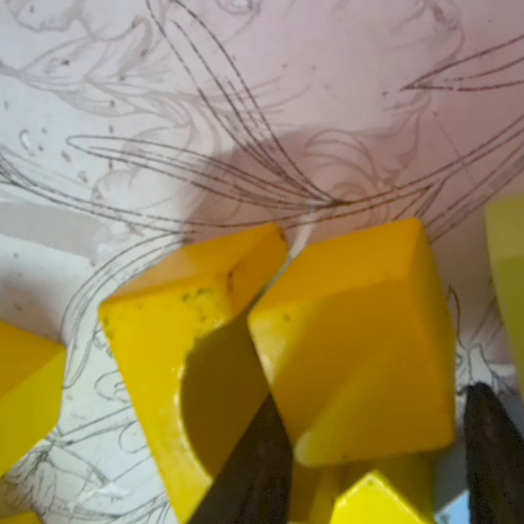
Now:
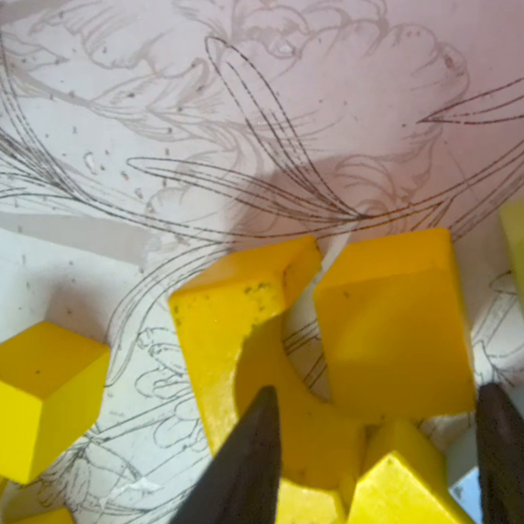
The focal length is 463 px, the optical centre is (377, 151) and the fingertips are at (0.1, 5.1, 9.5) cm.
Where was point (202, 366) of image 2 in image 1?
[142, 384]
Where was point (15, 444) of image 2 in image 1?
out of view
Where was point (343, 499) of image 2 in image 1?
out of view
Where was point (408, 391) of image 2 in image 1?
[374, 420]
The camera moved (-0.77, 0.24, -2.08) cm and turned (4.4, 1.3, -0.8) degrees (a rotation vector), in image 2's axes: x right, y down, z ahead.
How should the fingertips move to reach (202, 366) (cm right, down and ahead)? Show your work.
Match in image 1: (142, 384)
Lens distortion: small
With the camera's turn undone = (142, 384) rotated by (-4.4, -1.3, 0.8) degrees = (114, 430)
Shift in x = 114 - 202 = -88 px
Pixels from centre = 114 - 377 = -263 px
Depth = (focal length * move right - pixels from centre * move ahead) / shift = (463 * (-0.77) - (-263) * (-2.08)) / (-88) = (-356.51 - 547.04) / (-88) = -903.55 / (-88) = 10.3 cm
Right of the camera ≈ -3.9 cm
Down from the camera ≈ 4.5 cm
From the fingertips = (right, down, depth) - fingertips = (-3.9, 4.5, 10.3) - (0.1, 5.1, 9.5) = (-4.0, -0.6, 0.8) cm
Would the fingertips close on that exact spot? maybe
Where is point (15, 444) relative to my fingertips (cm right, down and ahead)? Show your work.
Match in image 1: out of view, so can't triangulate
Depth ≈ 12.1 cm
Right of the camera ≈ -9.5 cm
Down from the camera ≈ 7.2 cm
From the fingertips = (right, down, depth) - fingertips = (-9.5, 7.2, 12.1) - (0.1, 5.1, 9.5) = (-9.6, 2.1, 2.6) cm
Would the fingertips close on that exact spot? no
